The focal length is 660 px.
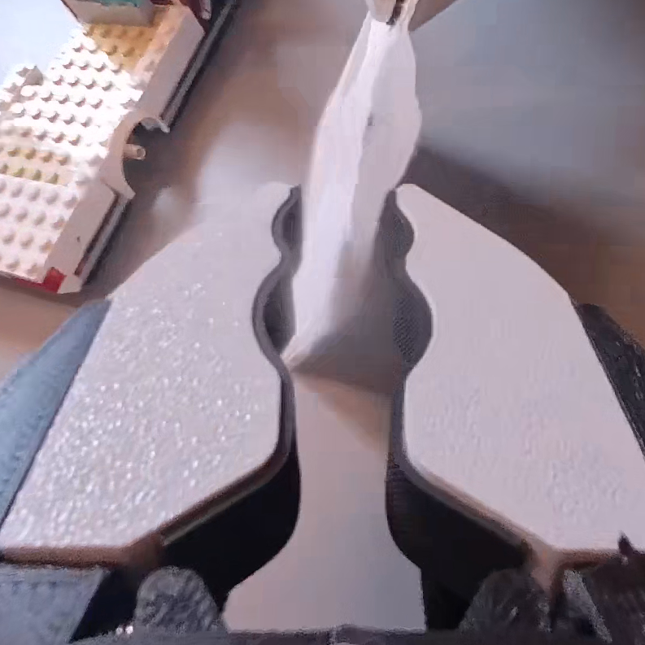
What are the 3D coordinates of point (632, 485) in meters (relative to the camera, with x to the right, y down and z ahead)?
(0.033, 0.017, 0.071)

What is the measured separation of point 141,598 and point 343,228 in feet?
0.288

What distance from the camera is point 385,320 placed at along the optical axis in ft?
0.619

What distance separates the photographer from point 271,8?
0.249 m

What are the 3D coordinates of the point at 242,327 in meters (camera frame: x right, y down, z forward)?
(-0.011, 0.000, 0.092)

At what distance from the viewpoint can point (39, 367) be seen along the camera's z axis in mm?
86

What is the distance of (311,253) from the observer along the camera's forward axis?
14.9 cm

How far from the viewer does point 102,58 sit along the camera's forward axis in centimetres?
23.8

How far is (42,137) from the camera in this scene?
0.760ft

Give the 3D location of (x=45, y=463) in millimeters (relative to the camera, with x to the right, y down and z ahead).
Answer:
(-30, 14, 75)

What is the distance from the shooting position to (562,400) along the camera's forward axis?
0.080 metres

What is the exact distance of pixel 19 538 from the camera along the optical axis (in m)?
0.068

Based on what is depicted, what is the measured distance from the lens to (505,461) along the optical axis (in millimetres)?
74
